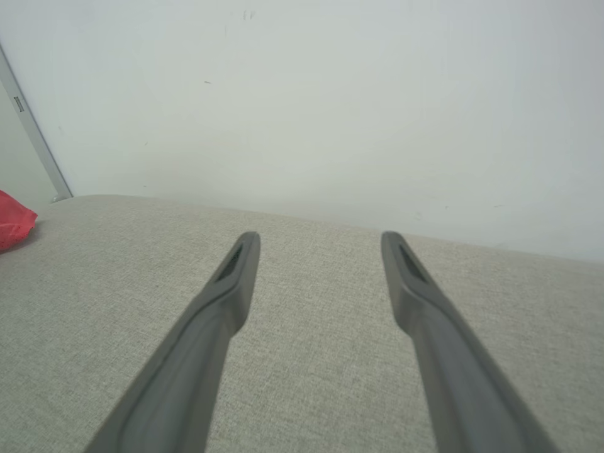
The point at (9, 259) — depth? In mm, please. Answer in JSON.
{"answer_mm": 382}
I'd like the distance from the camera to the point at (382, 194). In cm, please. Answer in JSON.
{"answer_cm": 51.8}
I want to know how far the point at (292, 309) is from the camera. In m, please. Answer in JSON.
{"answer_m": 0.263}
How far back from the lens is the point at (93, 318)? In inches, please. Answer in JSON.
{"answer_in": 10.9}
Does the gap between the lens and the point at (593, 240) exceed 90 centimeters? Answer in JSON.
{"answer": false}
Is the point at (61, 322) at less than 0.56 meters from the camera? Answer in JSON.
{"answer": true}
